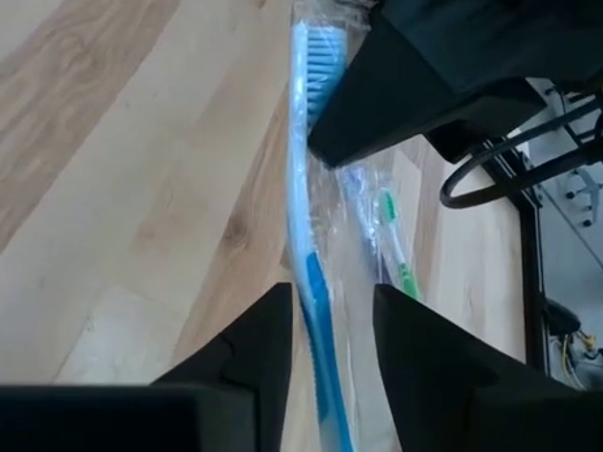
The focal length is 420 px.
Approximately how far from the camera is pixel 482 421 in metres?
0.06

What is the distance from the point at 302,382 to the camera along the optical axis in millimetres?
258

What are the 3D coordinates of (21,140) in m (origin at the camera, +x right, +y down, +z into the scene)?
(-0.125, -0.038, 0.186)

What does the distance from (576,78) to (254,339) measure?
0.11m

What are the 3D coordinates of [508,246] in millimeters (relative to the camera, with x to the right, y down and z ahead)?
(261, 26, 537)

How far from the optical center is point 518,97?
0.13m

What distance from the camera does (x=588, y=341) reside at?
3298mm

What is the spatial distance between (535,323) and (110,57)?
0.52 metres

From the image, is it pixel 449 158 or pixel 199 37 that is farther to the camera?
pixel 199 37

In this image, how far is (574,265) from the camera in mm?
3625

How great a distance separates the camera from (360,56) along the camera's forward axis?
11.1cm

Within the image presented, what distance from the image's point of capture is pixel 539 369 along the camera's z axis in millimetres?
479

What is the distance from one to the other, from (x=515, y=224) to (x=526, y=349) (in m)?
0.17

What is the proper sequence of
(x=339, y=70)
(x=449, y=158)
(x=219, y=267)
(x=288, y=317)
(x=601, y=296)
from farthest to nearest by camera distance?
(x=601, y=296) > (x=219, y=267) > (x=449, y=158) > (x=339, y=70) > (x=288, y=317)

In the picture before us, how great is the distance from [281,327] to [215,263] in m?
0.16

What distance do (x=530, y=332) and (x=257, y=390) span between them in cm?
53.1

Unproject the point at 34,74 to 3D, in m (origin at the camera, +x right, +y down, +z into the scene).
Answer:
(-0.127, -0.072, 0.197)

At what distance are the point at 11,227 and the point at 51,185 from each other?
0.085 ft

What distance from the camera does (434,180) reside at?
447 millimetres

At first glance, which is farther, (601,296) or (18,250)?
(601,296)

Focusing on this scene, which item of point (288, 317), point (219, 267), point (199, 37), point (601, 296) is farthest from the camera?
point (601, 296)

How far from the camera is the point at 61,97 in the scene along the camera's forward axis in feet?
0.67

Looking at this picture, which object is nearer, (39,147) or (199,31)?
(39,147)
